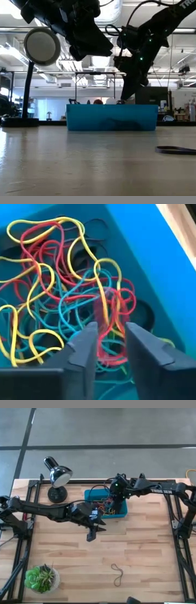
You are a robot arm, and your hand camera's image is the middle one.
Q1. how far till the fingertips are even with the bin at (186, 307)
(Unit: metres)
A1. 0.062 m

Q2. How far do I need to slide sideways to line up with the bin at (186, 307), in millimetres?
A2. right 74 mm

